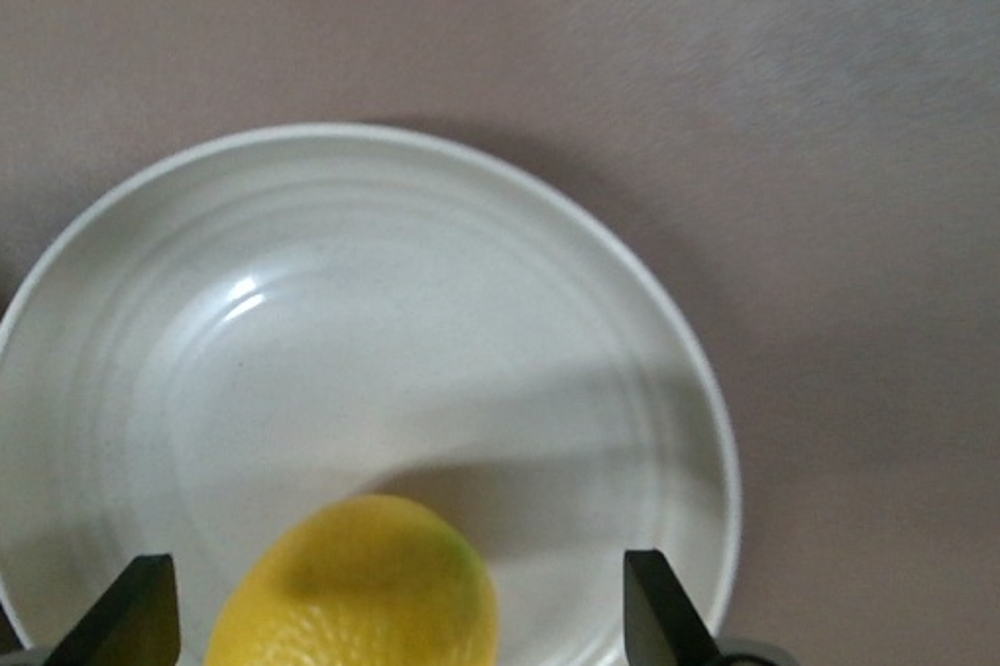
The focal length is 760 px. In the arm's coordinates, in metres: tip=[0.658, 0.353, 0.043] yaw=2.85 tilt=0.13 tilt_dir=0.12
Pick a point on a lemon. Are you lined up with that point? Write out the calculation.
Lemon: at (350, 647)
Spot straight below the gripper: (410, 538)
Error right in the image ≈ -0.009 m
Error up in the image ≈ -0.014 m
Image right, in the arm's axes = (cos(yaw), sin(yaw)) = (cos(2.85), sin(2.85)) = (-0.958, 0.287)
Image up, in the arm's axes = (-sin(yaw), cos(yaw)) = (-0.287, -0.958)
Move = error right × image right + error up × image up = -0.009 × (-0.958, 0.287) + (-0.014) × (-0.287, -0.958) = (0.013, 0.011) m
Target = tip + move = (0.658, 0.353) + (0.013, 0.011) = (0.671, 0.364) m
Length of the move = √(0.013² + 0.011²) = 0.017 m
Lined up (within 0.02 m)? 0.017 < 0.02, so yes
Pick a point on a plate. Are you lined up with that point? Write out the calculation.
Plate: at (350, 323)
Spot straight below the gripper: (410, 538)
Error right in the image ≈ -0.020 m
Error up in the image ≈ 0.043 m
Image right, in the arm's axes = (cos(yaw), sin(yaw)) = (cos(2.85), sin(2.85)) = (-0.958, 0.287)
Image up, in the arm's axes = (-sin(yaw), cos(yaw)) = (-0.287, -0.958)
Move = error right × image right + error up × image up = -0.020 × (-0.958, 0.287) + 0.043 × (-0.287, -0.958) = (0.007, -0.047) m
Target = tip + move = (0.658, 0.353) + (0.007, -0.047) = (0.665, 0.306) m
Length of the move = √(0.007² + (-0.047)²) = 0.048 m
Lined up (within 0.02 m)? 0.048 ≥ 0.02, so no
